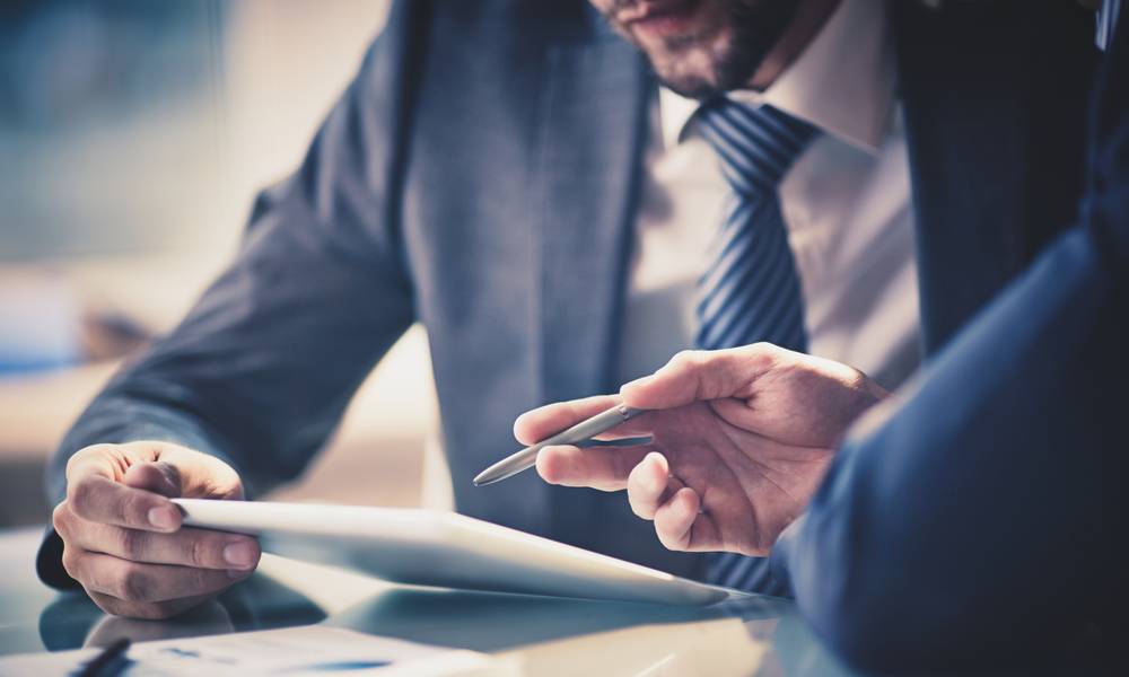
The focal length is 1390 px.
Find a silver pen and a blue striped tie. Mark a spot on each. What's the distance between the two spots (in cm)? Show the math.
Silver pen: at (558, 438), depth ≈ 60.8 cm
Blue striped tie: at (751, 264), depth ≈ 78.6 cm
Difference across the image ≈ 13.8 cm
Depth difference = 78.6 - 60.8 = 17.8 cm
Distance = √(difference across the image² + depth difference²) = √(13.8² + 17.8²) = 22.5 cm
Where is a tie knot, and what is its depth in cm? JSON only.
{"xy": [753, 142], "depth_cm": 80.2}
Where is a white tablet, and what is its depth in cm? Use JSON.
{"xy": [445, 553], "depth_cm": 54.4}
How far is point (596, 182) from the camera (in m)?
0.834
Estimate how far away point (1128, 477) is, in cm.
48.4
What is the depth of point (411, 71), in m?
0.903
